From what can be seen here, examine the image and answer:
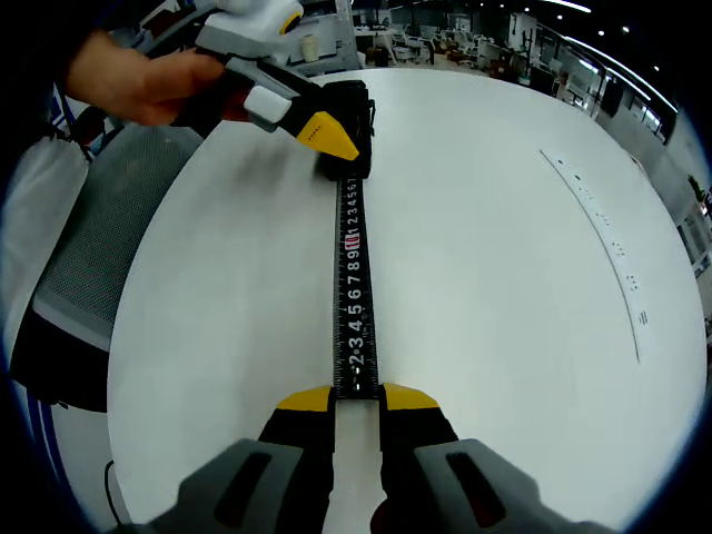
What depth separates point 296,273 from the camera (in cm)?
16.9

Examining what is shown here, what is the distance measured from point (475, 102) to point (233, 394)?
0.53m

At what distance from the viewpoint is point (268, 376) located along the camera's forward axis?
0.442 ft

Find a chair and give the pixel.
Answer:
[101, 268]

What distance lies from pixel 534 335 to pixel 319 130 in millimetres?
211

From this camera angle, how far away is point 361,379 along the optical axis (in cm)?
11.1

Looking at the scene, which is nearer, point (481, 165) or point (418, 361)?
point (418, 361)

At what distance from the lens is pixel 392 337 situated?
140mm

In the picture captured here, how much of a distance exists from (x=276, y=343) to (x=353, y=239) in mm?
88

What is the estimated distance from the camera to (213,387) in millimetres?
132

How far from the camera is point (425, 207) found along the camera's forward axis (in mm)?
187

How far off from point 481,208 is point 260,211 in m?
0.20

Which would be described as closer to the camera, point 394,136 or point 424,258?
point 424,258

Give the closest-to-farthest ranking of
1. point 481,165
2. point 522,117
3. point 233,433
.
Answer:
point 233,433, point 481,165, point 522,117

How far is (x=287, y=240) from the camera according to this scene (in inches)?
7.24

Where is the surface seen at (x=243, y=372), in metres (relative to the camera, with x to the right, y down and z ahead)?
(-0.080, 0.067, 0.137)

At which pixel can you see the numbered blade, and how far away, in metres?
(354, 289), 0.139 metres

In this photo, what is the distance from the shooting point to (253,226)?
198 mm

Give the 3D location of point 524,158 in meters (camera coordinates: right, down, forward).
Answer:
(0.208, -0.147, 0.218)
